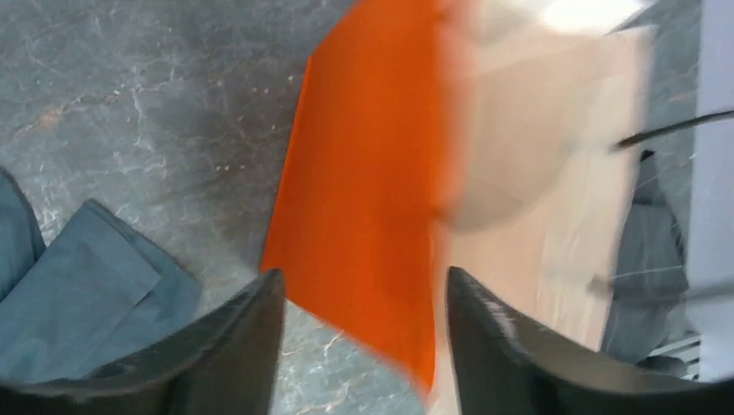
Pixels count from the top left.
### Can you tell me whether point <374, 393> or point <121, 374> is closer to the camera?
Point <121, 374>.

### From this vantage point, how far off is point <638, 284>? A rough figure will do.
24in.

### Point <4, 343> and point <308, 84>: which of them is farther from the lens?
Point <308, 84>.

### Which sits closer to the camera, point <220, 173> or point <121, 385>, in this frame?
Point <121, 385>.

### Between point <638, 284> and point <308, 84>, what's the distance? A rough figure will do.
19in.

